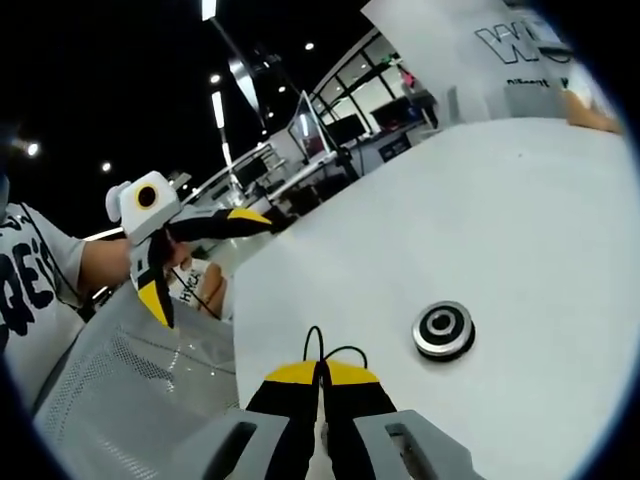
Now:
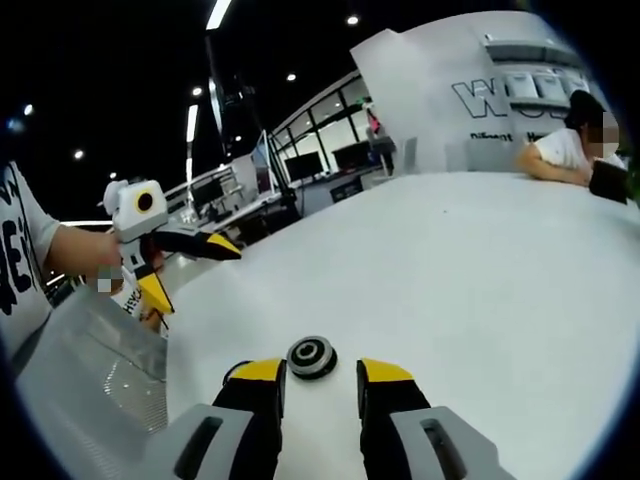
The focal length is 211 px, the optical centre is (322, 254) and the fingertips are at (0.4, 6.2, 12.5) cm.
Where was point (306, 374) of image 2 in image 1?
[442, 355]
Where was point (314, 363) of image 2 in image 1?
[453, 340]
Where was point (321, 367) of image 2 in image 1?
[461, 344]
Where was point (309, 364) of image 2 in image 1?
[446, 342]
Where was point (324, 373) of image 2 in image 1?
[461, 353]
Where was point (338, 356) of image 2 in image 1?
[476, 331]
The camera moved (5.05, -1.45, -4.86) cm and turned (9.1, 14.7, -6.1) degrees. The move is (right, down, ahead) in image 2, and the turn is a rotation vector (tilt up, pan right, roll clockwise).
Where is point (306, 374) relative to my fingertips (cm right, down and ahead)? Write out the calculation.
In image 1: (442, 355)
Lens distortion: too large to triangulate
Depth by eye: about 15.2 cm
Right of the camera: about -1.3 cm
Down from the camera: about 9.8 cm
From the fingertips = (right, down, depth) - fingertips = (-1.3, 9.8, 15.2) - (0.4, 6.2, 12.5) = (-1.7, 3.6, 2.7) cm
Is that point where the fingertips would close? no
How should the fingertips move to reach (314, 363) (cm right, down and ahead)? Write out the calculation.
In image 1: (453, 340)
Lens distortion: too large to triangulate
Depth by eye: about 15.6 cm
Right of the camera: about -0.6 cm
Down from the camera: about 8.9 cm
From the fingertips = (right, down, depth) - fingertips = (-0.6, 8.9, 15.6) - (0.4, 6.2, 12.5) = (-1.0, 2.7, 3.1) cm
Is that point where the fingertips would close? no
